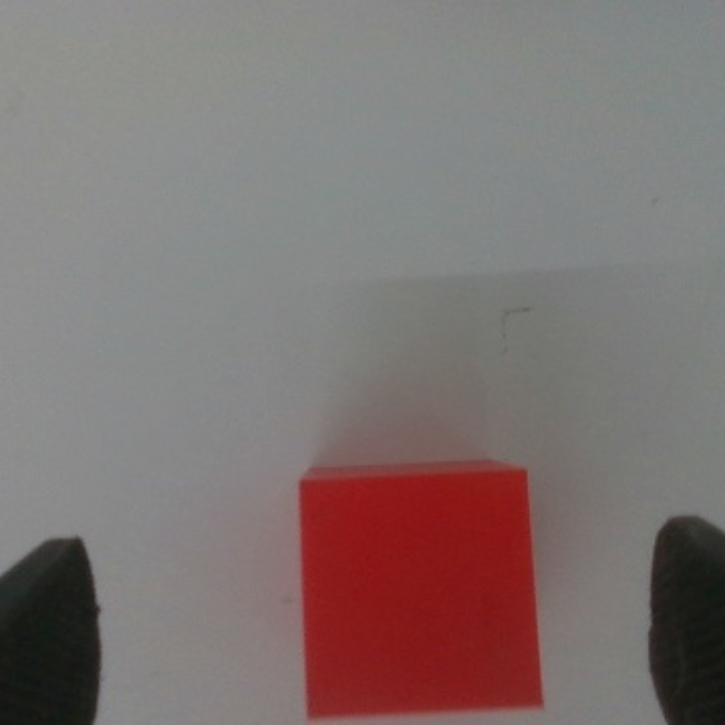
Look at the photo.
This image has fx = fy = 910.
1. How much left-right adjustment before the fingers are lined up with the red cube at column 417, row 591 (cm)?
1.0 centimeters to the right to line up with the red cube at column 417, row 591.
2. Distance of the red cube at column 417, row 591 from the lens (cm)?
19.1 centimeters.
